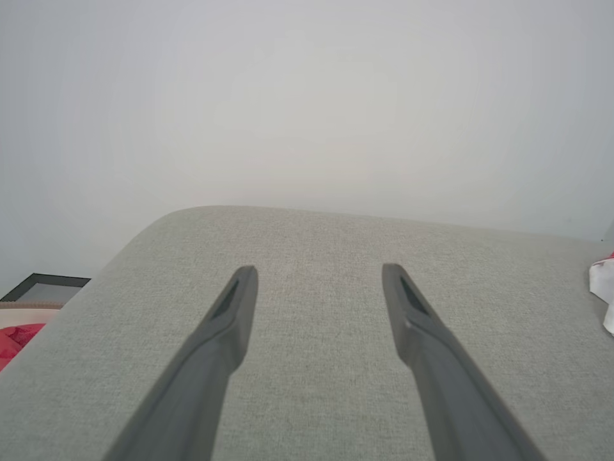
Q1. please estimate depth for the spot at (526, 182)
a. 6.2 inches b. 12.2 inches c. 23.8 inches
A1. c

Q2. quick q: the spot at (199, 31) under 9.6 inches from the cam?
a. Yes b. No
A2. b

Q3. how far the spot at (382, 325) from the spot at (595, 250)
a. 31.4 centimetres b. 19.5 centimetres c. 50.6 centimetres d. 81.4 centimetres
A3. a

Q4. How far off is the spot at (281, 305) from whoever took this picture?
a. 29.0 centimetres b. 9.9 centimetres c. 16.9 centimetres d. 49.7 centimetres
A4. a

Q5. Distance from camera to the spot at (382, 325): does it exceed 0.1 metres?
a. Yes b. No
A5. a

